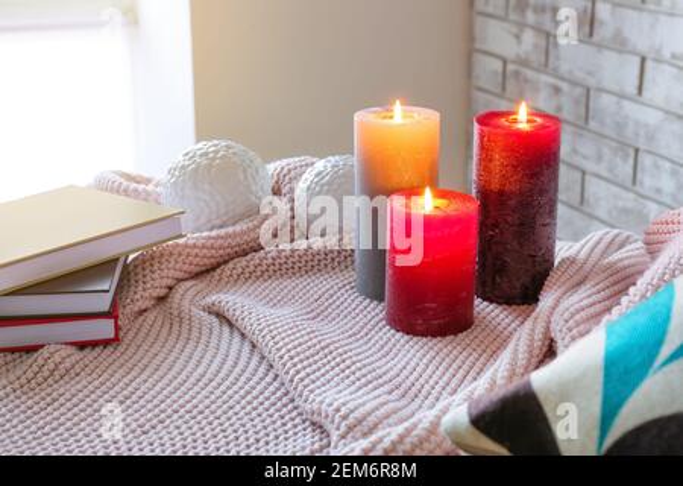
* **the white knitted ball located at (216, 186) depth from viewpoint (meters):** 1.41
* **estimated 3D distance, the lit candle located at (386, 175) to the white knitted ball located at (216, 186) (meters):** 0.16
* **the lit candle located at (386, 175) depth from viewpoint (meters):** 1.34
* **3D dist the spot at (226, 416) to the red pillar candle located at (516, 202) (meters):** 0.30
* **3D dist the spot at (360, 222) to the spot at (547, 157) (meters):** 0.17
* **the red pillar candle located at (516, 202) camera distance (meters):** 1.30
